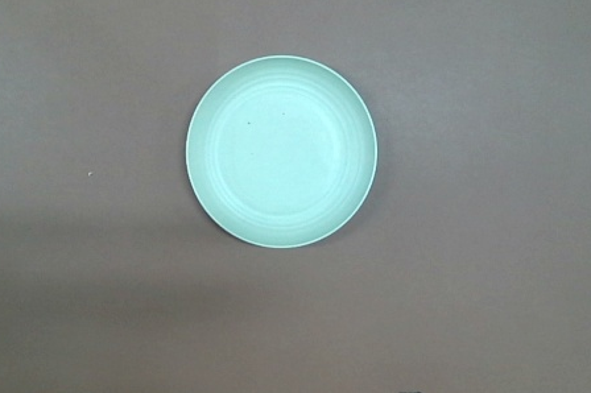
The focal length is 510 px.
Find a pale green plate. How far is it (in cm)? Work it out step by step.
Pixel: (282, 147)
Edges: (281, 56), (281, 247)
Size in pixels = 247 - 56 = 191 px
Actual size ≈ 22.7 cm
Distance = focal length · actual size / size in pixels = 510 · 22.7 / 191 = 60.6 cm
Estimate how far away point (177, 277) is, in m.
0.64
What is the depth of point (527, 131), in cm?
62.0
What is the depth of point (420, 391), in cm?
66.1
